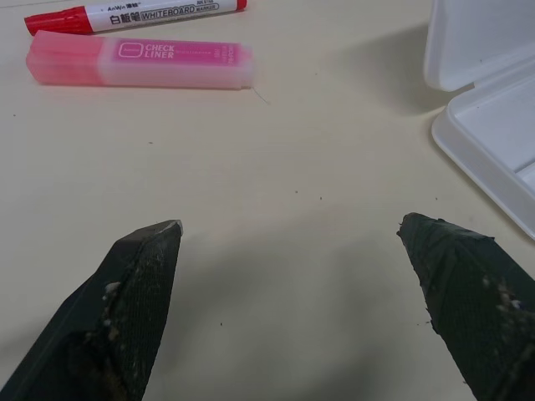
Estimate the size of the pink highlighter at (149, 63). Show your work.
True span ≈ 10.5 cm
Edge pixels: (27, 56), (252, 70)
Apparent span = sqrt((252 - 27)^2 + (70 - 56)^2) = 225 px
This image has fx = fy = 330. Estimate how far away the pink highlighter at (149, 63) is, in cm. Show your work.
Distance from the camera = focal length * true span / apparent span = 330 * 10.5 / 225 = 15.4 cm
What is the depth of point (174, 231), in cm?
9.7
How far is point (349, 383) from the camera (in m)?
0.105
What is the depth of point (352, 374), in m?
0.106
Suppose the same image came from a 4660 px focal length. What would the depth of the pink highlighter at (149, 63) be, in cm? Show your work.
Distance from the camera = focal length * true span / apparent span = 4660 * 10.5 / 225 = 217.5 cm
